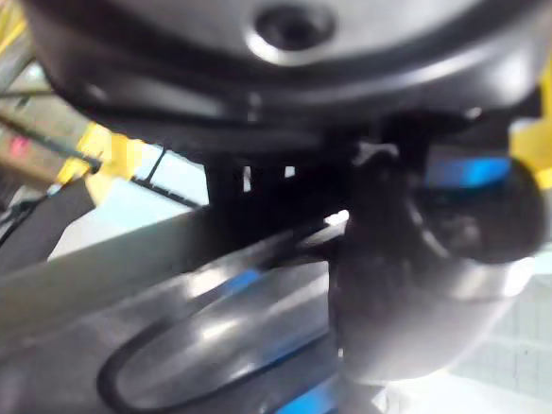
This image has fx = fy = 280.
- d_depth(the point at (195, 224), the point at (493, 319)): 31 millimeters
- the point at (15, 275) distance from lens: 77 millimeters
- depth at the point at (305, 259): 93 millimeters
